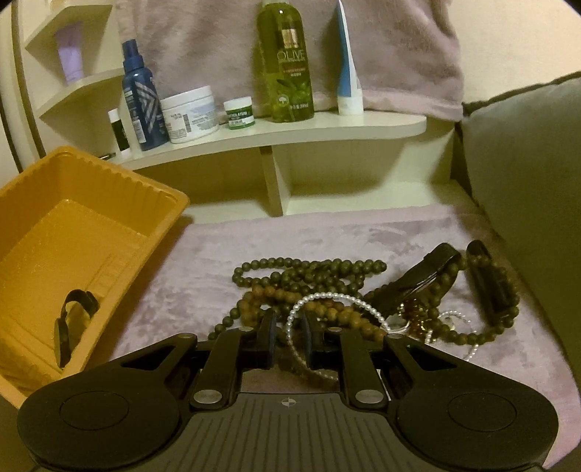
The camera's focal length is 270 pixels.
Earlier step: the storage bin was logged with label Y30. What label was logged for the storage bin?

The storage bin was logged with label Y30.

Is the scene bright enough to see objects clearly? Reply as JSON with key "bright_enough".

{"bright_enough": true}

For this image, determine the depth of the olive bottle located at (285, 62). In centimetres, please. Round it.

around 23 centimetres

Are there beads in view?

Yes, there are strings of beads on the cloth.

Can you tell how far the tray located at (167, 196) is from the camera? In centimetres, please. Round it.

around 29 centimetres

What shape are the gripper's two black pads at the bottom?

They are rounded, like discs.

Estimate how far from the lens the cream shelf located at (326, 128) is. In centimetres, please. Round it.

around 24 centimetres

